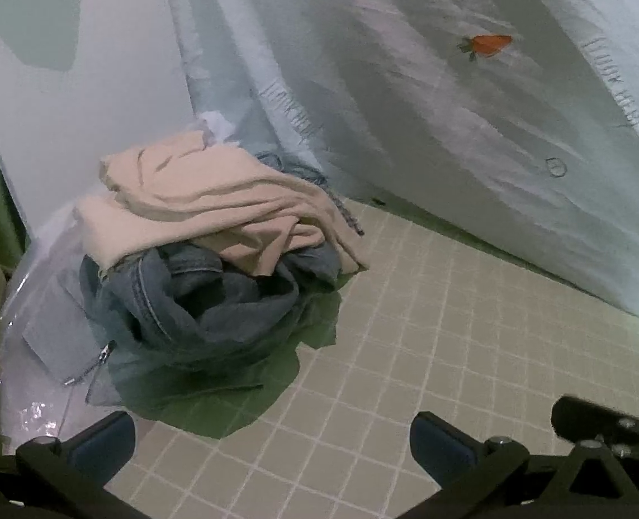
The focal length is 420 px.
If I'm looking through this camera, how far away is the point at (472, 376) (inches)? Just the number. 16.3
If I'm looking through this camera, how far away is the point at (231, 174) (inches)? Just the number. 16.7
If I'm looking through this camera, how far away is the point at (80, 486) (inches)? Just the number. 2.4
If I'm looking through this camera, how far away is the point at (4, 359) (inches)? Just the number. 13.4
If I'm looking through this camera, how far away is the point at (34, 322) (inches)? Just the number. 14.6
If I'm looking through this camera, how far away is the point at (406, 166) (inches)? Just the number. 25.5
